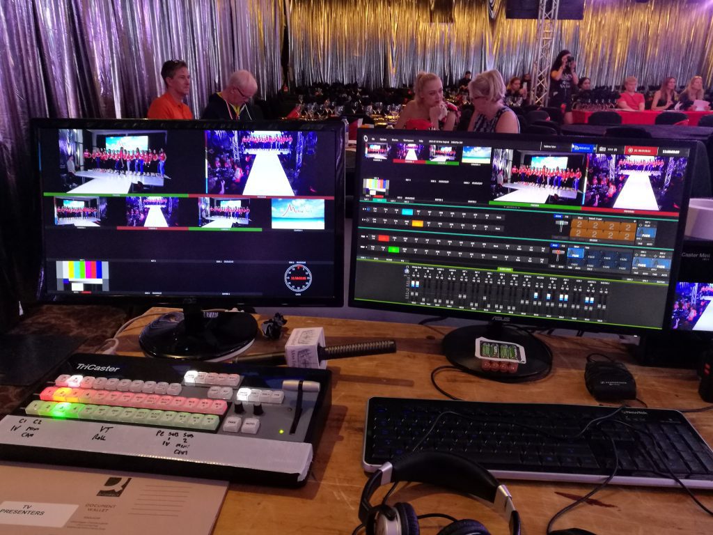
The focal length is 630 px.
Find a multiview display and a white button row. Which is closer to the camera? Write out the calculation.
Multiview display: at (191, 210), depth ≈ 105.5 cm
White button row: at (118, 385), depth ≈ 92.7 cm
Depths: 92.7 < 105.5
Closer to the camera: white button row
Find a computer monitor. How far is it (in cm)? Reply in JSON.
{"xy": [517, 235], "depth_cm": 105.2}
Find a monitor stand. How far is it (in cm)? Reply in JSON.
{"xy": [198, 334], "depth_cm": 114.2}
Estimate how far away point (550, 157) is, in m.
1.023
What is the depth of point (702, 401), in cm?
101.7
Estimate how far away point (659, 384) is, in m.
1.058
